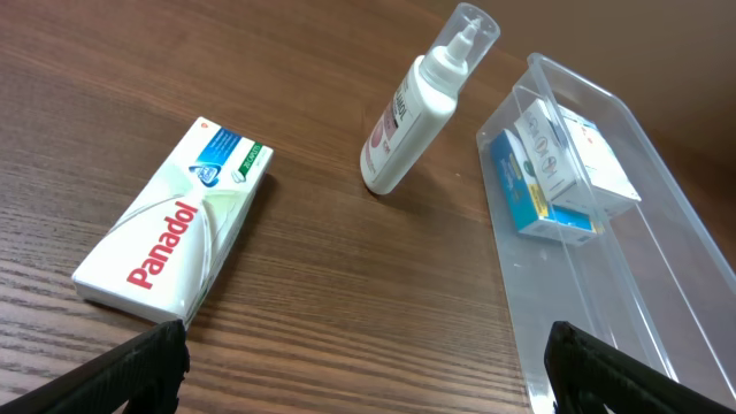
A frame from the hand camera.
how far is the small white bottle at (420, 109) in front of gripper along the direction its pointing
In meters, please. 0.166
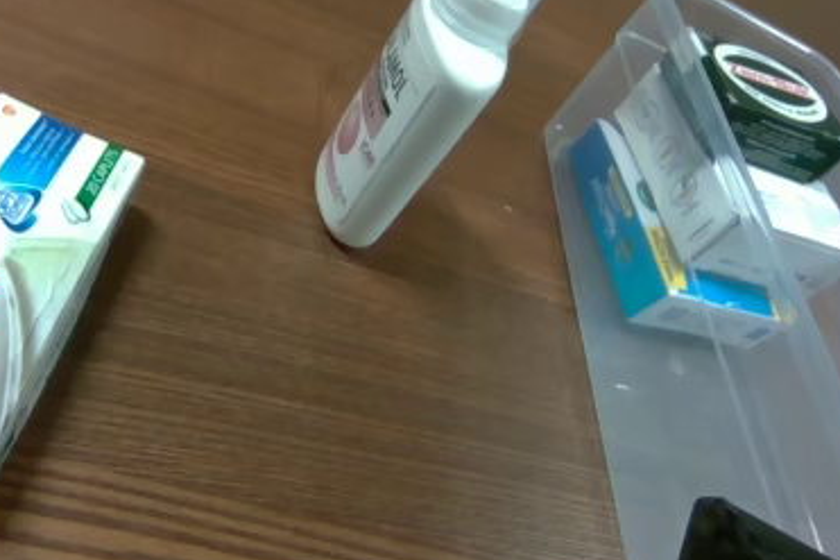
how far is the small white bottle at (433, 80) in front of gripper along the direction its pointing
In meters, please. 0.166
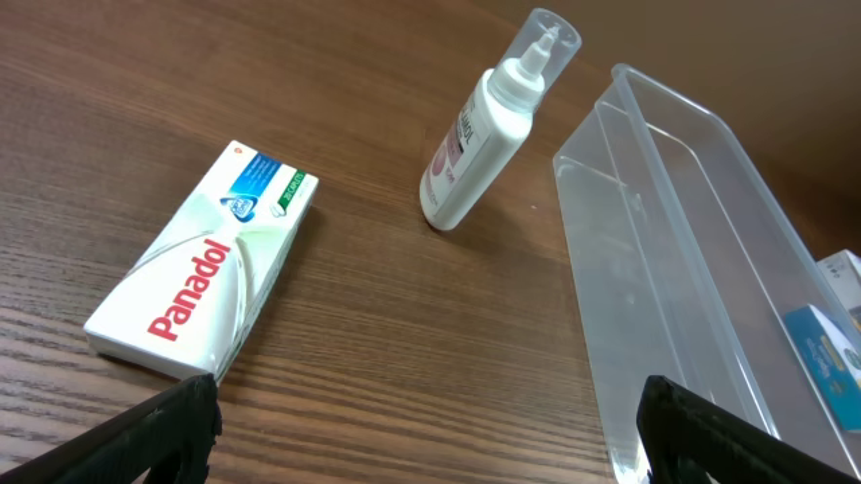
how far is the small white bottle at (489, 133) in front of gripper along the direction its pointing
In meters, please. 0.167
